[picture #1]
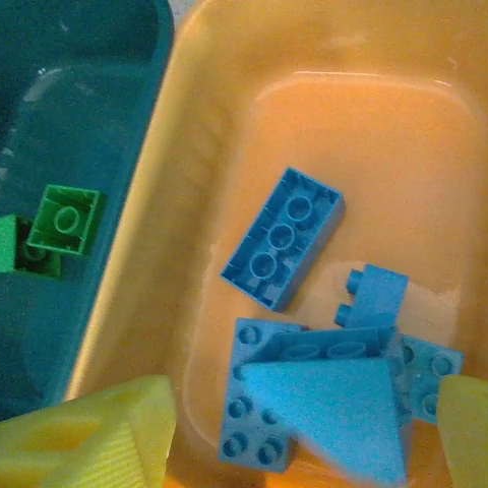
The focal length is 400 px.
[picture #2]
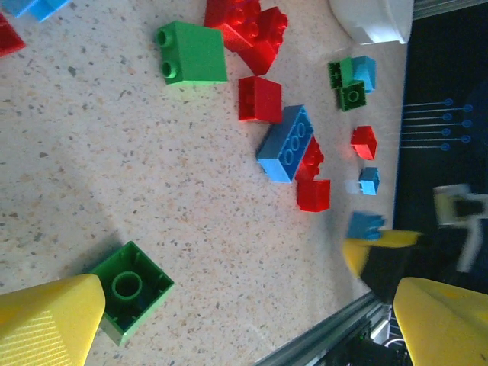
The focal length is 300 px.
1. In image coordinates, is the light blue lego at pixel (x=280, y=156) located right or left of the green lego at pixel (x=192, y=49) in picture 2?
right
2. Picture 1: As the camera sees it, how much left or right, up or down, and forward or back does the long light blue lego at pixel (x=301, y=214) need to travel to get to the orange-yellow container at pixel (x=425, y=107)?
2.7 inches to the right, 2.4 inches up, 0.9 inches forward
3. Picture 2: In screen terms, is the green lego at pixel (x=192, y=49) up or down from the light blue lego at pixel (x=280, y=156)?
up
